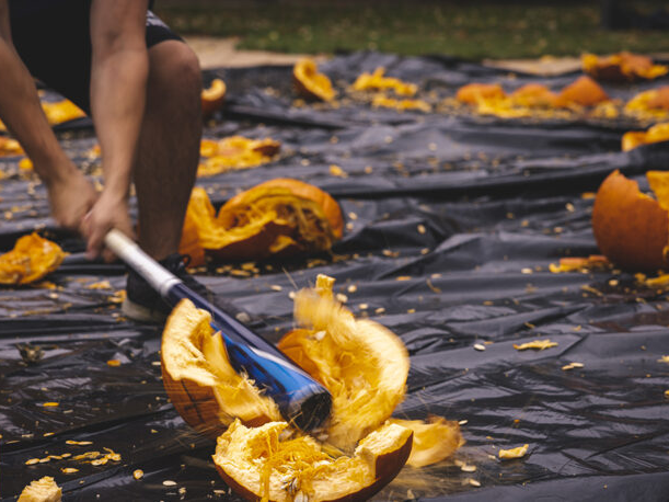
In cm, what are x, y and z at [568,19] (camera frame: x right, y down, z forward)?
(459, -455, 1571)

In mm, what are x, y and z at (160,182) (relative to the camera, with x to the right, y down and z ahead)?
(-525, -206, 2349)

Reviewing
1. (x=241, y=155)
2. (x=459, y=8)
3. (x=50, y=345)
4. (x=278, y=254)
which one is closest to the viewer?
(x=50, y=345)

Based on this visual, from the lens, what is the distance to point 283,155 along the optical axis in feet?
15.5

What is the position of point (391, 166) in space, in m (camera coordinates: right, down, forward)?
(0.30, -0.45, 4.23)

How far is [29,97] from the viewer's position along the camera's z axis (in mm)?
1815

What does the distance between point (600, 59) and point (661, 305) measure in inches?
254

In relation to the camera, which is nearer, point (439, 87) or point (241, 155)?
point (241, 155)

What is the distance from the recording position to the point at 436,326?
227cm

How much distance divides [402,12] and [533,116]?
1232 centimetres

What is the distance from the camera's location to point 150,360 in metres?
2.07

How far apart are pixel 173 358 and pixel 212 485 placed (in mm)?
245

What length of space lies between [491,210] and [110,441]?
230cm

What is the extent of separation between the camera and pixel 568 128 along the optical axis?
15.8 ft

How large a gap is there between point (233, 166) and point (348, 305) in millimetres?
2058

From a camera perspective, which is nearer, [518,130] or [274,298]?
[274,298]

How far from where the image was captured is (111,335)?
223 centimetres

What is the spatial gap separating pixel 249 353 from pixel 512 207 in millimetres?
2250

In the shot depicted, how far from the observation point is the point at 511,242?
119 inches

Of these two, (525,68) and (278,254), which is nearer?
(278,254)

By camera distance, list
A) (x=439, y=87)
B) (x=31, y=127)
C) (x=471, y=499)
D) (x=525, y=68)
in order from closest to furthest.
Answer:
(x=471, y=499), (x=31, y=127), (x=439, y=87), (x=525, y=68)

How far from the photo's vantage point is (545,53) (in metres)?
10.1

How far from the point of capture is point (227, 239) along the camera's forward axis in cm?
287
